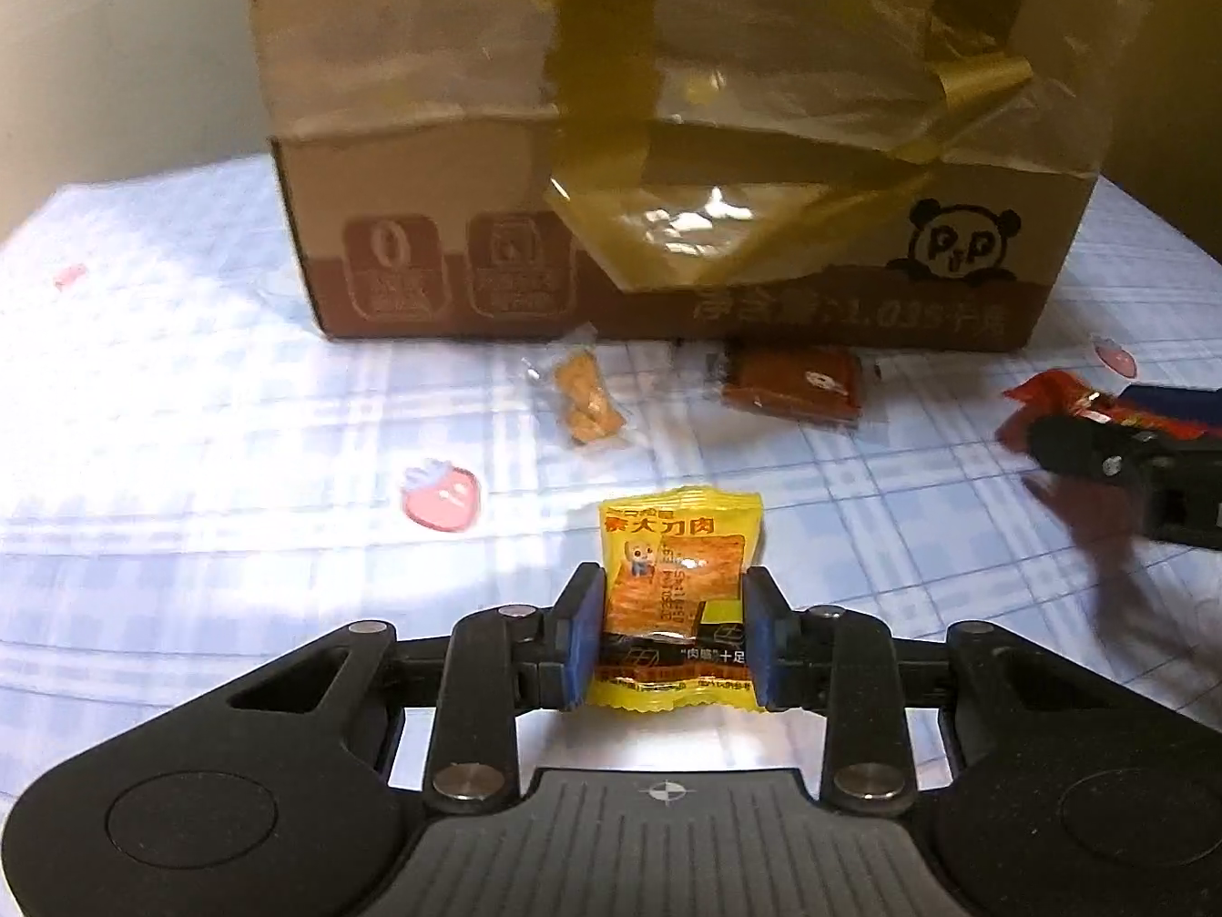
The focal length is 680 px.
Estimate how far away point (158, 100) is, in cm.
76.7
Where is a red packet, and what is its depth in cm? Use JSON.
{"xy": [1061, 392], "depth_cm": 22.1}
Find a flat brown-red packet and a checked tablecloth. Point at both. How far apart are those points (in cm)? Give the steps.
Flat brown-red packet: pixel (799, 382), depth: about 23.5 cm
Checked tablecloth: pixel (227, 370), depth: about 22.9 cm
Gap in the image plane: about 22.2 cm
Depth gap = 23.5 - 22.9 = 0.6 cm
Distance = sqrt(gap in the image plane^2 + depth gap^2) = sqrt(22.2^2 + 0.6^2) = 22.2 cm
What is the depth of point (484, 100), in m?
0.178
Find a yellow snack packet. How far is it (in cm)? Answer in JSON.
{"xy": [678, 533], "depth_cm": 16.0}
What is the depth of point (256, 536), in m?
0.177
